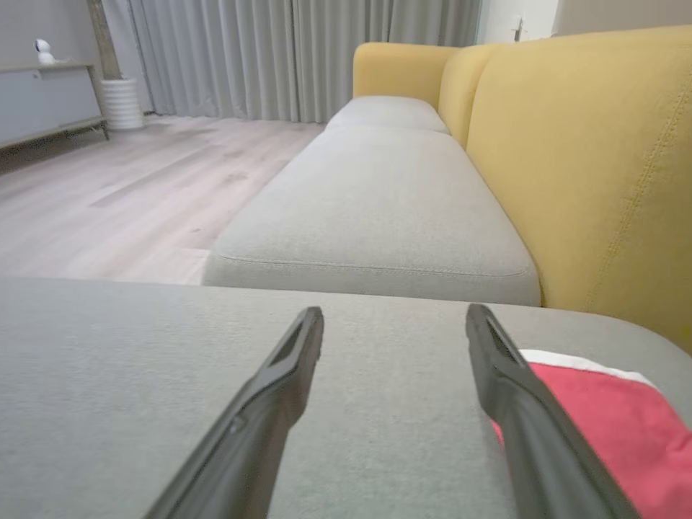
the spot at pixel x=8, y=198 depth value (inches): 70.0
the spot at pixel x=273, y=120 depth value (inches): 145.1
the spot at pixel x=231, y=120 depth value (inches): 142.8
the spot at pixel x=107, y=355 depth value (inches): 12.6
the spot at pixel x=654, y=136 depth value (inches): 14.9
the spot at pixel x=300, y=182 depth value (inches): 31.7
